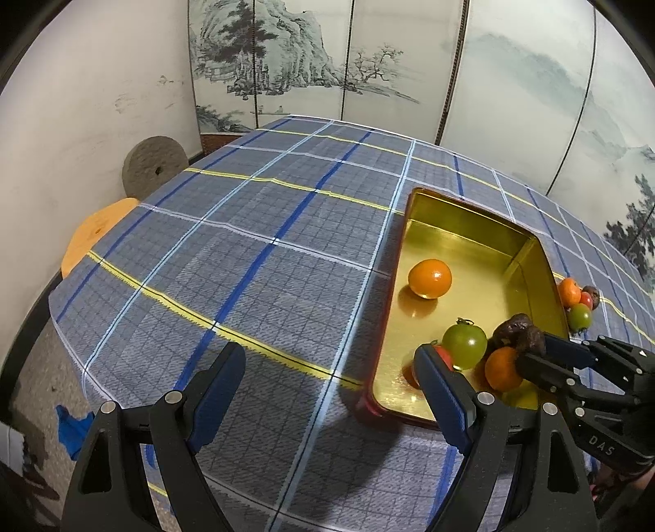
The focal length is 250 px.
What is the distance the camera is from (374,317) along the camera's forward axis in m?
0.205

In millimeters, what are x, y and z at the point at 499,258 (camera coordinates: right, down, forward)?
(215, -23, 263)

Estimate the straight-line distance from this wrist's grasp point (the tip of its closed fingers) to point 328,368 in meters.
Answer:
0.055

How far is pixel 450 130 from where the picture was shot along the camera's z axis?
2.319ft

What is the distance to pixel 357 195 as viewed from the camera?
32.2cm

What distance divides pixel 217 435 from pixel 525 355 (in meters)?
0.225

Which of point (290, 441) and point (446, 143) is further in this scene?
point (446, 143)

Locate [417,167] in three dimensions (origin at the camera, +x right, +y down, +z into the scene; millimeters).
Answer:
(163, -199, 406)

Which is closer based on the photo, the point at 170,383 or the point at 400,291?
the point at 170,383

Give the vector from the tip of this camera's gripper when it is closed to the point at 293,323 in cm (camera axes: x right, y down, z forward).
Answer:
(-2.8, 0.2, 6.6)

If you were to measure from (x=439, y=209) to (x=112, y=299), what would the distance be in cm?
37.6

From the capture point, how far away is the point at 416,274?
20.4 cm

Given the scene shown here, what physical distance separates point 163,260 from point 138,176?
1321 mm

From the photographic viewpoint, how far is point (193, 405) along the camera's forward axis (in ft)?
0.210

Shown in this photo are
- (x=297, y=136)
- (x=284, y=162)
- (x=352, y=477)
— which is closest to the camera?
(x=352, y=477)

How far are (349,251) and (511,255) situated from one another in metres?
0.218

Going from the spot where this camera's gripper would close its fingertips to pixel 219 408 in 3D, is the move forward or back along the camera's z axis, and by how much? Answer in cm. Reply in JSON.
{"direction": "back", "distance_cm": 5.4}

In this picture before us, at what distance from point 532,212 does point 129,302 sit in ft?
2.139

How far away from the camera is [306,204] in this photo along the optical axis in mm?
300

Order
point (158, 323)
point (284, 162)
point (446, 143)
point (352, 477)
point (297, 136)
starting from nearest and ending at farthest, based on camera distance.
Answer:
1. point (352, 477)
2. point (158, 323)
3. point (284, 162)
4. point (297, 136)
5. point (446, 143)

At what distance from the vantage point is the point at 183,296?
0.204 metres

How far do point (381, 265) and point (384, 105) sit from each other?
0.912m

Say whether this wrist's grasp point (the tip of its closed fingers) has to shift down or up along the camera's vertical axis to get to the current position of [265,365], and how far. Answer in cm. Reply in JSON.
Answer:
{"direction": "down", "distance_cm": 3.0}

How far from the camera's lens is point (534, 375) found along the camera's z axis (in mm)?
125

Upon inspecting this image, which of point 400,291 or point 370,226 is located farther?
point 370,226

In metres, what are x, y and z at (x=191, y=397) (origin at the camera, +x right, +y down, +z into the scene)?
(-0.045, 0.040, 0.068)

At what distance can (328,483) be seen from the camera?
0.121 meters
